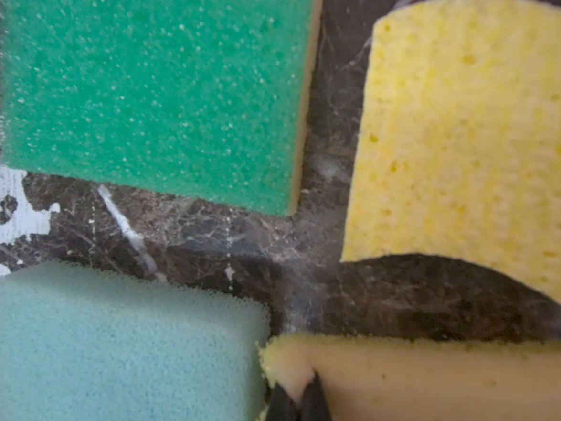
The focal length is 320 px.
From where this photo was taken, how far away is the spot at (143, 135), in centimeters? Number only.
11.1
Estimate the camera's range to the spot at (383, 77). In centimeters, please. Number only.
8.7
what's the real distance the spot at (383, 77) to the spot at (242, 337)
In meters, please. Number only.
0.087
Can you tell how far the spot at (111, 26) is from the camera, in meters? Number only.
0.109
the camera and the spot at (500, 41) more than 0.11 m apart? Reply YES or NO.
NO
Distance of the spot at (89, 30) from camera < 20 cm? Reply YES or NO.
YES
